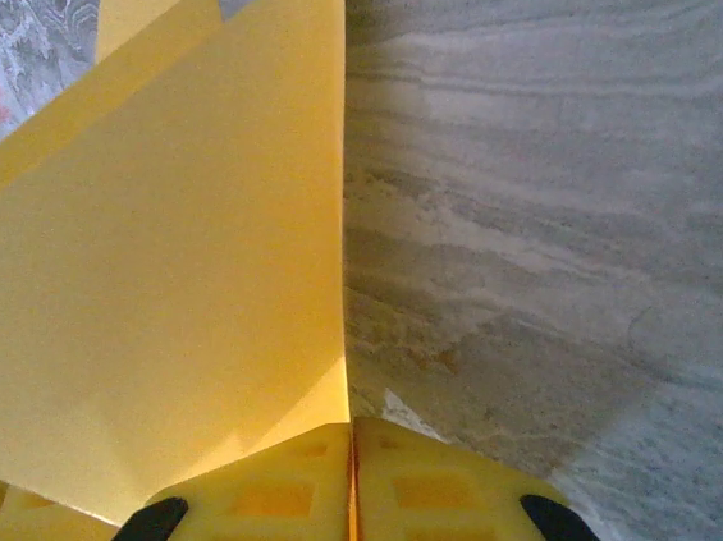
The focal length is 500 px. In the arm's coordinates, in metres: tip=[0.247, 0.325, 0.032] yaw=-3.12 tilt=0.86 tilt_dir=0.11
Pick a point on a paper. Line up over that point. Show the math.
Paper: at (140, 331)
Spot straight below the gripper: (411, 402)
Gap right in the picture ≈ -0.020 m
Gap up in the picture ≈ 0.029 m
Picture right, in the arm's axes = (cos(yaw), sin(yaw)) = (cos(-3.12), sin(-3.12)) = (-1.000, -0.022)
Picture up, in the arm's axes = (-sin(yaw), cos(yaw)) = (0.022, -1.000)
Move = gap right × picture right + gap up × picture up = -0.020 × (-1.000, -0.022) + 0.029 × (0.022, -1.000) = (0.021, -0.029) m
Target = tip + move = (0.247, 0.325) + (0.021, -0.029) = (0.268, 0.296) m
Distance to move = √(0.021² + (-0.029)²) = 0.036 m
Lined up already (within 0.02 m)? 0.036 ≥ 0.02, so no
